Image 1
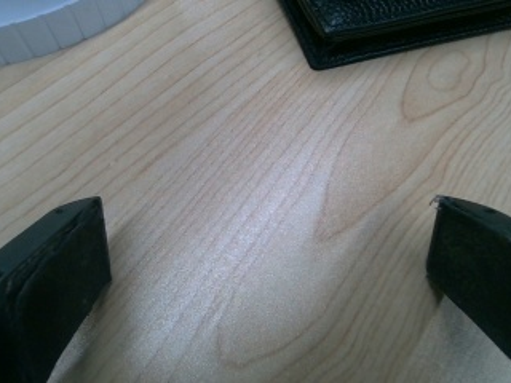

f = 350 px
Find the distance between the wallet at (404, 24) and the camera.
About 13.0 cm.
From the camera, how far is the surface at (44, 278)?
About 5.9 cm.
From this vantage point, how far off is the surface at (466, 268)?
About 7.7 cm.
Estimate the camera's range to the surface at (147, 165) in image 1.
About 11.0 cm.
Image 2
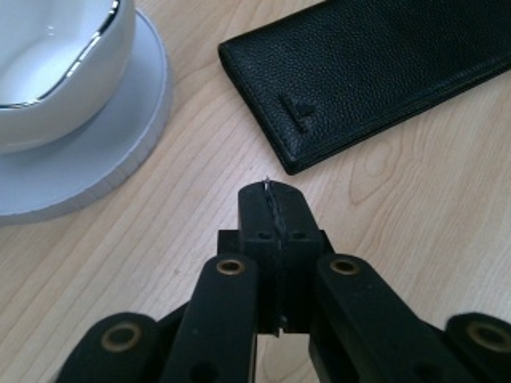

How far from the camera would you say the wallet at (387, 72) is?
About 20.6 cm.
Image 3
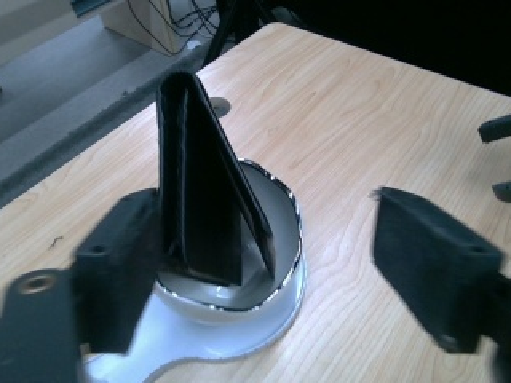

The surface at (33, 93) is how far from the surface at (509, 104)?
About 170.7 cm.
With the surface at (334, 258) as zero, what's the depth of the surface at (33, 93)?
About 113.7 cm.
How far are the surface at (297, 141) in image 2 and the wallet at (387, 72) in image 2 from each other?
About 7.0 cm.
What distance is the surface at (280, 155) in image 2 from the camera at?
About 19.6 cm.
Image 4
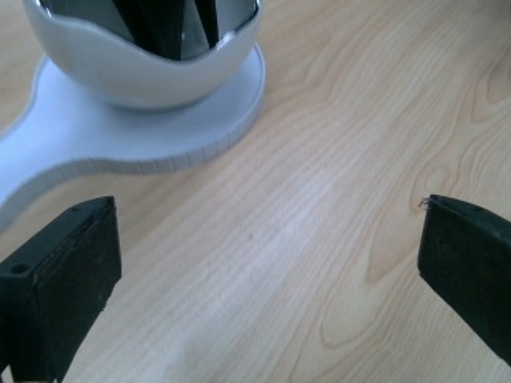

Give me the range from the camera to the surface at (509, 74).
About 29.2 cm.
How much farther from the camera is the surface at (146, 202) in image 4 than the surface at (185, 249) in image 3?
4.1 cm.
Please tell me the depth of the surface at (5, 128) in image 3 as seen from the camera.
About 135.4 cm.
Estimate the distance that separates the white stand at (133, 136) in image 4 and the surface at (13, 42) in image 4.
About 16.7 cm.
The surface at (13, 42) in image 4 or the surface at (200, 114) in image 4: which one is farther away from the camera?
The surface at (13, 42) in image 4.
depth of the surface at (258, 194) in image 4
About 21.6 cm.
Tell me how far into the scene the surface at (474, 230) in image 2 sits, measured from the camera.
About 18.6 cm.
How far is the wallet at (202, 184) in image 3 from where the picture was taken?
About 17.9 cm.
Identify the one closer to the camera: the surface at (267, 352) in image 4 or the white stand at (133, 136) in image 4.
The surface at (267, 352) in image 4.
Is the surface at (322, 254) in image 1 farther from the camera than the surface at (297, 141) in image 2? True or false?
False.
